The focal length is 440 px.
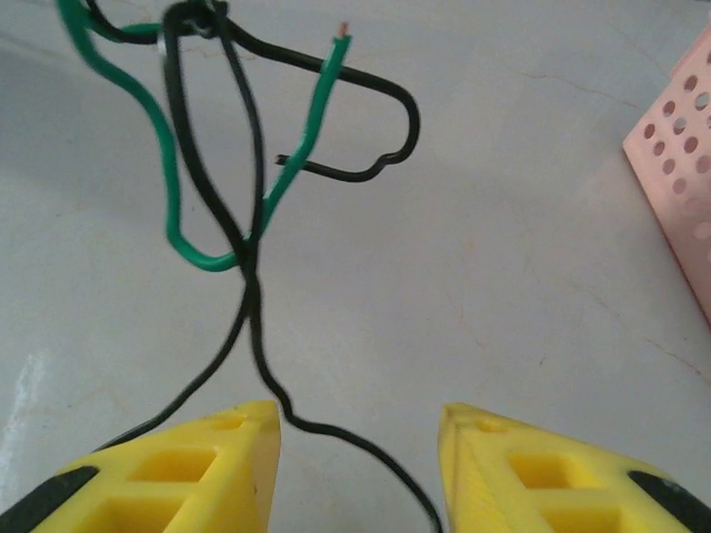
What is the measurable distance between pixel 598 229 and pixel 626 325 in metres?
0.058

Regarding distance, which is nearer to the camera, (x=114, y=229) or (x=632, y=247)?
(x=114, y=229)

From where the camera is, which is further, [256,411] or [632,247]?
[632,247]

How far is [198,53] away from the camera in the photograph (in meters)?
0.255

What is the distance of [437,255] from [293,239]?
0.067 m

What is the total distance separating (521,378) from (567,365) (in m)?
0.023

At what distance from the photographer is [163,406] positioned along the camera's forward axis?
146 mm

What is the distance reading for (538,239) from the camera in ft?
0.728

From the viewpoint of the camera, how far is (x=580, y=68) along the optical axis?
330mm

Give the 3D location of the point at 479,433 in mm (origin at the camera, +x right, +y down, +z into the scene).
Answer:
(22, 29, 75)

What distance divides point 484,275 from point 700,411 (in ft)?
0.344

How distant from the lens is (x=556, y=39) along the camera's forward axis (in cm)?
35.0

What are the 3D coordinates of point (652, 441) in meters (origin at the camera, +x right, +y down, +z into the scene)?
(0.119, 0.069, 0.171)

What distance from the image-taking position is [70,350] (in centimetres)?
15.0

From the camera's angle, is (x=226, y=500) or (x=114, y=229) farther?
(x=114, y=229)

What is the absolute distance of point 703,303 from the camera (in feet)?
0.692

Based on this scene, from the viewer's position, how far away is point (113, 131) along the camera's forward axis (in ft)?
0.688
